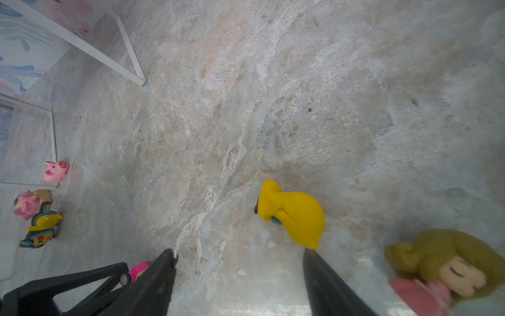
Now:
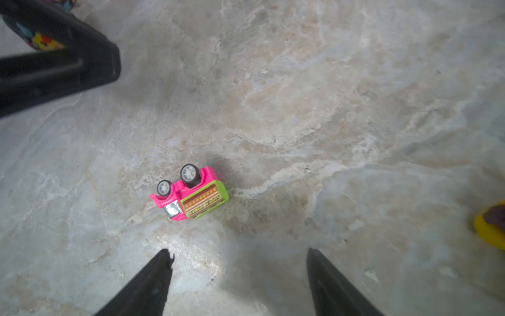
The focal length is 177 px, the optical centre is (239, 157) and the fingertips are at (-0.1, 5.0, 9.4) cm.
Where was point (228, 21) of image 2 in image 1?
[125, 161]
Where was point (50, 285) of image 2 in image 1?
out of view
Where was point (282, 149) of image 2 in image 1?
[175, 222]
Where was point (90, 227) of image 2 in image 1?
out of view
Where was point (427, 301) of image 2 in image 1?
[270, 269]
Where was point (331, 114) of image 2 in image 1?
[188, 185]
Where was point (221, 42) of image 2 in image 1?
[126, 177]
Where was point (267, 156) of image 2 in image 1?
[169, 232]
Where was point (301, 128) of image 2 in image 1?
[179, 204]
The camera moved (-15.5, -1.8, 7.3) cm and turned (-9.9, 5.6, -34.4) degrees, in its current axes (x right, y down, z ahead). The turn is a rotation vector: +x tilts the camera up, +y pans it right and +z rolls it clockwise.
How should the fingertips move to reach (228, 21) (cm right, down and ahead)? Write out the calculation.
In image 1: (125, 161)
Lens distortion: small
With the camera's turn undone = (125, 161) rotated by (9.9, -5.6, 34.4) degrees = (123, 52)
Shift in x = 123 - 228 = -105 px
Pixels from centre = 123 - 239 = -116 px
Depth = (focal length * move right - pixels from centre * move ahead) / shift = (177 * (-15.5) - (-116) * 7.3) / (-105) = (-2743.5 - (-846.8)) / (-105) = -1896.7 / (-105) = 18.1 cm
Right of the camera ~ -1.0 cm
Down from the camera ~ -13.1 cm
Offset = (right, down, depth) - fingertips = (-1.0, -13.1, 18.1) - (-0.1, 5.0, 9.4) = (-0.9, -18.1, 8.7) cm
Would closing now pinch that exact spot? no
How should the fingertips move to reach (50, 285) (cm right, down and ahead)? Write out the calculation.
In image 1: out of view, so can't triangulate
Depth ~ 16.5 cm
Right of the camera ~ -17.6 cm
Down from the camera ~ 11.2 cm
Offset = (right, down, depth) - fingertips = (-17.6, 11.2, 16.5) - (-0.1, 5.0, 9.4) = (-17.5, 6.2, 7.1) cm
Would closing now pinch that exact spot? no
